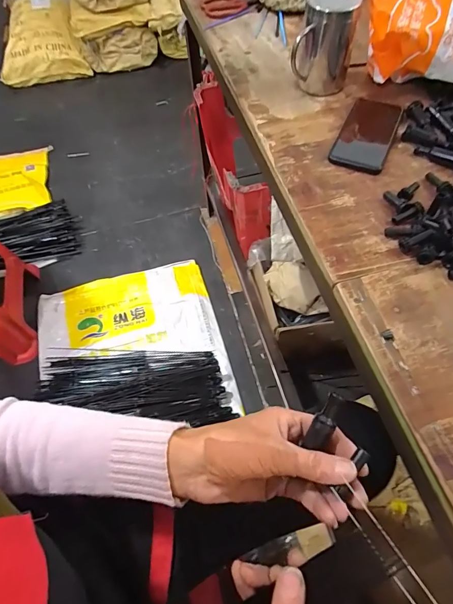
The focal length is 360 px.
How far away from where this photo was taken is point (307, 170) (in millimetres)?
489

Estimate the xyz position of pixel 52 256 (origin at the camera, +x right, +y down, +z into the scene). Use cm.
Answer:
(-63.4, -16.8, 133.5)

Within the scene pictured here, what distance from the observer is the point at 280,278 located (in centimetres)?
95.3

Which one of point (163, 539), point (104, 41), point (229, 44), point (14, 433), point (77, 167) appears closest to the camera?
point (14, 433)

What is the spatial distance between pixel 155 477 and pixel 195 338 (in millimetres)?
878

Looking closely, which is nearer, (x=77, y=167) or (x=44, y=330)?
(x=44, y=330)

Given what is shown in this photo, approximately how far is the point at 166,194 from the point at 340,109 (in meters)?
1.012

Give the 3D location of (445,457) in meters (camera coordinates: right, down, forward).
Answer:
(0.185, 0.131, 0.301)

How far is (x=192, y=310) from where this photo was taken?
120.5 cm

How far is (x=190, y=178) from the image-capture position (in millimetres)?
1541

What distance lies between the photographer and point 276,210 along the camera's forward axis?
0.779m

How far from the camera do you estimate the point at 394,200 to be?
1.431 ft

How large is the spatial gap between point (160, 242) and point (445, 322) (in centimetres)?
112.3

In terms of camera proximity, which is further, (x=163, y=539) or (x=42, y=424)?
(x=163, y=539)

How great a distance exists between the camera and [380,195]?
459 millimetres

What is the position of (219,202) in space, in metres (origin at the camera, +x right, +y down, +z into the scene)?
(-0.022, -0.344, 1.250)

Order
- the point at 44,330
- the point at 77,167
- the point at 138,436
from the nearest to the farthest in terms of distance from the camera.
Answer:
1. the point at 138,436
2. the point at 44,330
3. the point at 77,167

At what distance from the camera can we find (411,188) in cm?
45.3

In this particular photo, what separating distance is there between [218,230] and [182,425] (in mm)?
1123

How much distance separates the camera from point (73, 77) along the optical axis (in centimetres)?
186.8

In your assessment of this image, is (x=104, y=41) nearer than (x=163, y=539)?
No

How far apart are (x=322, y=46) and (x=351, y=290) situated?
0.406 metres

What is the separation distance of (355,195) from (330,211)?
45mm
